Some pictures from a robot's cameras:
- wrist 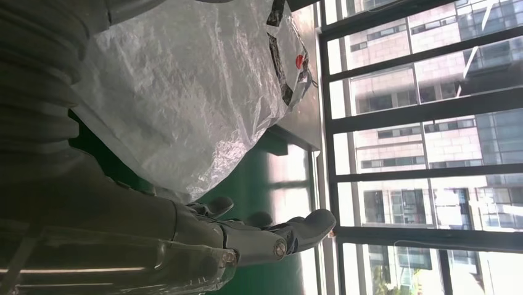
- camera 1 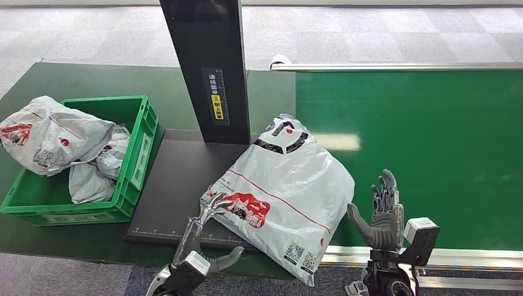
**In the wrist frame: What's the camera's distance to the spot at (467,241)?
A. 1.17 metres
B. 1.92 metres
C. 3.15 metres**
B

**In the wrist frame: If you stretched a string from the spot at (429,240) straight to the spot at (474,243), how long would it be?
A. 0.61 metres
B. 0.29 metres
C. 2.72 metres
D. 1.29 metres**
B

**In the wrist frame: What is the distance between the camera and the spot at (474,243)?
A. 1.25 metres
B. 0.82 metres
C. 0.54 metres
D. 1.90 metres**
D

